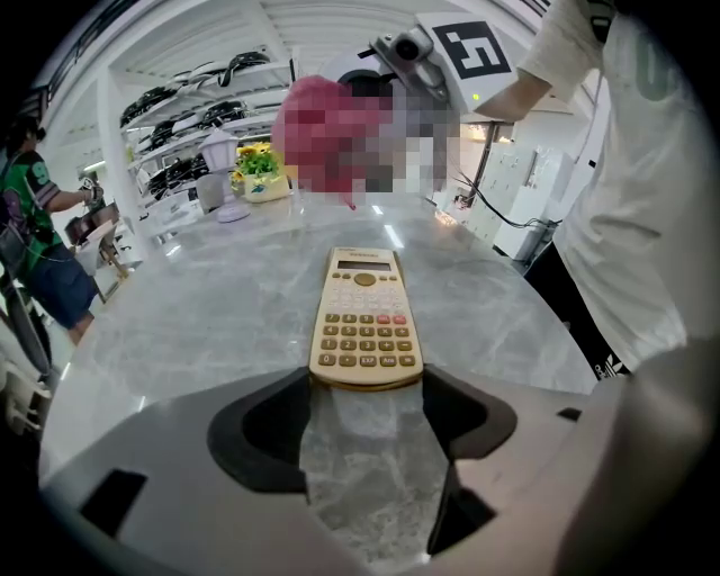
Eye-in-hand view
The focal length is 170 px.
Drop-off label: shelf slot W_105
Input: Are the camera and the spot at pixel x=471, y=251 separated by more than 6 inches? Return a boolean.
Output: true
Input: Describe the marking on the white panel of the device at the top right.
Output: It has a black square with a blocky white pattern inside, like a visual tracking marker.
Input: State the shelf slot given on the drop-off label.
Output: The shelf slot on the label is W_105.
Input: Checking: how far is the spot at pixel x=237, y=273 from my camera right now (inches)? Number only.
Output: 6.9
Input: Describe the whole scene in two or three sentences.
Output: A pale calculator lies on a grey marbled table, just beyond the dark jaws of a gripper. Behind it are a yellow flower arrangement, a pixelated area with pink in it, and white shelves holding dark equipment. A person in a white top stands on the right holding a device, and another person in a green and black top is on the left.
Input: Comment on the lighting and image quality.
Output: Brightly lit, with strong fisheye distortion, dark corners and a pixelated patch.
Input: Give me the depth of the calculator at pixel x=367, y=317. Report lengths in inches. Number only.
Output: 4.8
